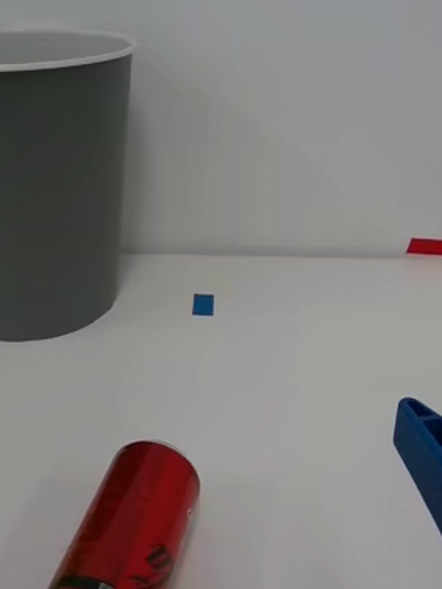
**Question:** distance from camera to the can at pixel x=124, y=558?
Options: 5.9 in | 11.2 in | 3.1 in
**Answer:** 11.2 in

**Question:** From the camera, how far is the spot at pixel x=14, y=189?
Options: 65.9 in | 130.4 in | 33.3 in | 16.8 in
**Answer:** 16.8 in

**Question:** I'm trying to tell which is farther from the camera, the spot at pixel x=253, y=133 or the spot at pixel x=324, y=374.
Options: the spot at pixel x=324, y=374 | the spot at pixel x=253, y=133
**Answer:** the spot at pixel x=253, y=133

